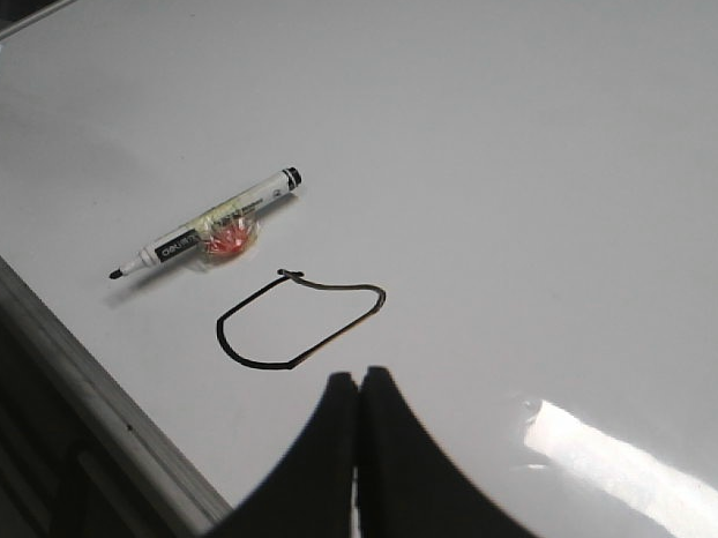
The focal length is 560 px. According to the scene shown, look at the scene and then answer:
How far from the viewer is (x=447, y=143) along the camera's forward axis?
0.422 metres

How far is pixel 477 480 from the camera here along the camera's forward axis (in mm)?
273

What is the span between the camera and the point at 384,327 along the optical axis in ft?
1.089

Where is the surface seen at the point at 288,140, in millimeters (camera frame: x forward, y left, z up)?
(450, 57, 103)

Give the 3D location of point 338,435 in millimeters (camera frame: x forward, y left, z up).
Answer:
(87, 3, -26)

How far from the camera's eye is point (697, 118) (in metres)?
0.403

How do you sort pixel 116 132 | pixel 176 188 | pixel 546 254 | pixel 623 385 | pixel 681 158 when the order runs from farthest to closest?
pixel 116 132 → pixel 176 188 → pixel 681 158 → pixel 546 254 → pixel 623 385

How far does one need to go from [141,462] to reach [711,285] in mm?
325

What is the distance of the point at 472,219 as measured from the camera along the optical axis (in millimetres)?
374

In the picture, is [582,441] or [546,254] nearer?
[582,441]

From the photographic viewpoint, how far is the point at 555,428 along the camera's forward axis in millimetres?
284

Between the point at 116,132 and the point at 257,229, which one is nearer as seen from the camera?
the point at 257,229

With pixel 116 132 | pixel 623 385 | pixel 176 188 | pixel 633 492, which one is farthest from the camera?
pixel 116 132

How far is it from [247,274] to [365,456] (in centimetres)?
28.8

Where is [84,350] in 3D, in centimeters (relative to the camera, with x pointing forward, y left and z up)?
(34.9, 16.7, -4.9)

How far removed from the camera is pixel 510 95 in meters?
0.447

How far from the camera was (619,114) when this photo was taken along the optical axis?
0.417 meters

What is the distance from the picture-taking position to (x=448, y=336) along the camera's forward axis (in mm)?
322

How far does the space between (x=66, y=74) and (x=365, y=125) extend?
32.1 centimetres

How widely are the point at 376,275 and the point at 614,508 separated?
6.95 inches

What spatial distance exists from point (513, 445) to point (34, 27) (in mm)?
659

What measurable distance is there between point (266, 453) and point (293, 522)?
0.243 metres
